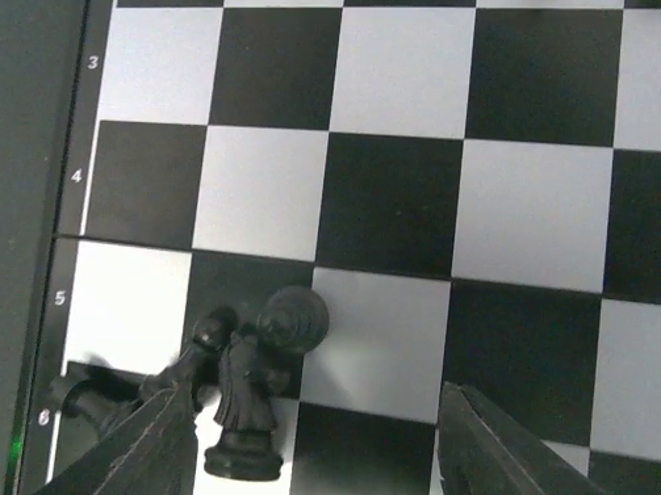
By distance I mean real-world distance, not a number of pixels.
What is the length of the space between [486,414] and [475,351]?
39 mm

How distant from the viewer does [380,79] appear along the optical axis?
12.3cm

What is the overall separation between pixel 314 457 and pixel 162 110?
0.094 m

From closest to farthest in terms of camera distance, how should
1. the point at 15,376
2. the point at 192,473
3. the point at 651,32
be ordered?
the point at 192,473 < the point at 651,32 < the point at 15,376

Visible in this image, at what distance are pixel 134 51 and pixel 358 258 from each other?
0.082 meters

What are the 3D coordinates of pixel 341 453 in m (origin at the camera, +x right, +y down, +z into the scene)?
(0.002, 0.047, 0.119)

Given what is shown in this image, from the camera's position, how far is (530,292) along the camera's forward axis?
0.115 m

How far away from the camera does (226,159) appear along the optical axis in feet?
0.419

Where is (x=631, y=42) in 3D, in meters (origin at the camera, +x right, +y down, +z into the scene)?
(0.066, -0.045, 0.115)

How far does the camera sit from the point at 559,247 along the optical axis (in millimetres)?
115

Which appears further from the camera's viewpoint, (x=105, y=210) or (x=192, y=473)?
(x=105, y=210)

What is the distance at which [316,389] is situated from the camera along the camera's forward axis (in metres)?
0.121

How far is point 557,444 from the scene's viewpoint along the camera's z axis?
11.2 centimetres

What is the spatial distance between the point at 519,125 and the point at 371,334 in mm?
58

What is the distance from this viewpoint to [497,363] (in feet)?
0.378

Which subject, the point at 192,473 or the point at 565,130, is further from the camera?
the point at 565,130

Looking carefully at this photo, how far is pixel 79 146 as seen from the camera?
135 mm

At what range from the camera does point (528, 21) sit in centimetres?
11.8

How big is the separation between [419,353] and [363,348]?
0.013m

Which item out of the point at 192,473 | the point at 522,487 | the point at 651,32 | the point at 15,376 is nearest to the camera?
the point at 522,487

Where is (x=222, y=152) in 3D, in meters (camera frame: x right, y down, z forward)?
(-0.027, -0.024, 0.128)
